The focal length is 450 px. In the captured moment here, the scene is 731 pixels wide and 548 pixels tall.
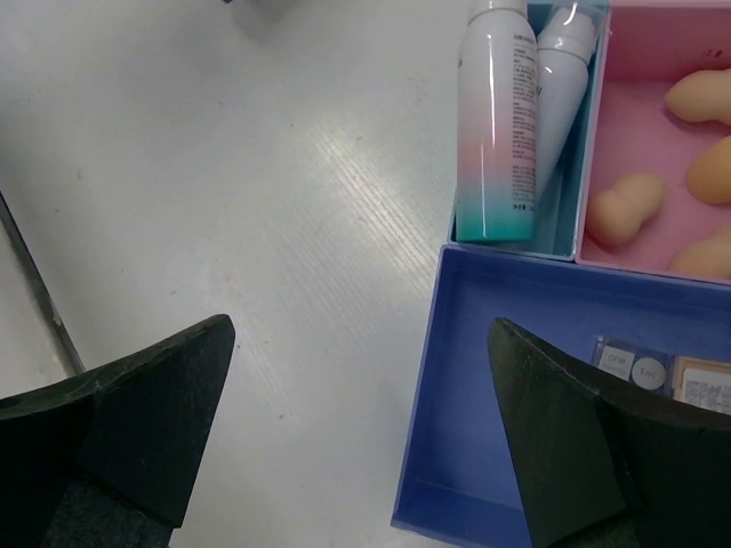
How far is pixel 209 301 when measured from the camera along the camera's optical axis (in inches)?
15.05

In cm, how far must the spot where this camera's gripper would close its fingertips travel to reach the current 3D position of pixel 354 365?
20.5

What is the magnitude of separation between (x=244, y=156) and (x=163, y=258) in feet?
0.382

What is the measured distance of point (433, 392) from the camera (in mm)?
326

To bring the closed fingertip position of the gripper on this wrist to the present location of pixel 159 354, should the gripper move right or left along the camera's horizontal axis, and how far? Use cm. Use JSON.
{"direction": "left", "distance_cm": 4.5}

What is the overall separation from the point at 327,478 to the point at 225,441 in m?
0.090

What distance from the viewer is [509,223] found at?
0.244 metres

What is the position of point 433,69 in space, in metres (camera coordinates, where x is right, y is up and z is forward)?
(0.048, 0.168, 0.372)

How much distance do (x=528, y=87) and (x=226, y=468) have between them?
34.7 cm

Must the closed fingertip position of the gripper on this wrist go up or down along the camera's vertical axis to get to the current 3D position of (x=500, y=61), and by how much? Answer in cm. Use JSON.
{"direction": "up", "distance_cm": 13.3}

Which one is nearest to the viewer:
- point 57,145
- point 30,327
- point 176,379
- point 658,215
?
point 176,379

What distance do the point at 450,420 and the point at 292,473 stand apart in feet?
0.423

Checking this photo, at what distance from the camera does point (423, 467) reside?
12.52 inches

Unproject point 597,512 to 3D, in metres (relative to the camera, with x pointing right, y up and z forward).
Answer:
(0.038, -0.042, 0.076)

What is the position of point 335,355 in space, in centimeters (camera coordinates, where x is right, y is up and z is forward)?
(-3.2, -6.6, 35.1)

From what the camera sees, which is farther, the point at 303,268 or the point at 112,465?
the point at 303,268

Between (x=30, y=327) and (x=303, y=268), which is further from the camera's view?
(x=30, y=327)

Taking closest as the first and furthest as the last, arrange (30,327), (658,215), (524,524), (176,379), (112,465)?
(112,465) < (176,379) < (524,524) < (658,215) < (30,327)

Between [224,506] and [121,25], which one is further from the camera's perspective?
[121,25]

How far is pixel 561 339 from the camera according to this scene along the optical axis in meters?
0.314

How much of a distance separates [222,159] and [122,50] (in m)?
0.177

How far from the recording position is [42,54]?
47.2 cm

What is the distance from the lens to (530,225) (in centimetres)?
24.8

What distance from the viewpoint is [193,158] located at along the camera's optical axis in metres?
0.410

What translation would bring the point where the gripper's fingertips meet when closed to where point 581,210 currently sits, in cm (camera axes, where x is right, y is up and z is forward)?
(12.5, 5.4, 10.9)

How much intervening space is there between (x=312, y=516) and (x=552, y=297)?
0.790 feet

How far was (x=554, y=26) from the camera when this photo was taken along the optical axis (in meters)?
0.272
